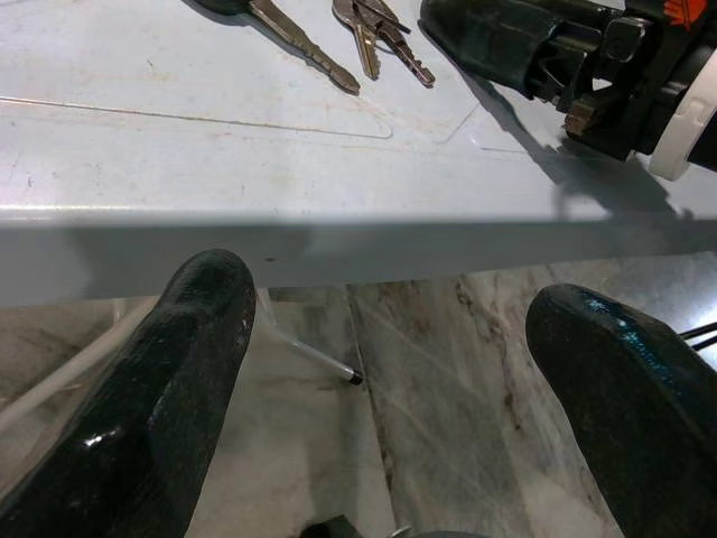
**Give me the range from the camera to the spot at <242, 65>. Answer in cm. Answer in JSON.**
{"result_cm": 14.9}

**How far from the camera would you say the spot at <578, 429> is in cm? Answer in JSON.**
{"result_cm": 8.3}

**At what distance from the camera does the spot at <466, 286> appear in cm? Answer in JSON.**
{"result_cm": 117.8}

**How distant is the spot at <334, 226> from the spot at <136, 241> in cm? Answer in JSON.**
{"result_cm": 5.4}

**How much is the distance from the spot at <578, 429> to the spot at <466, 286> in cm? Answer in JSON.**
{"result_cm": 111.9}

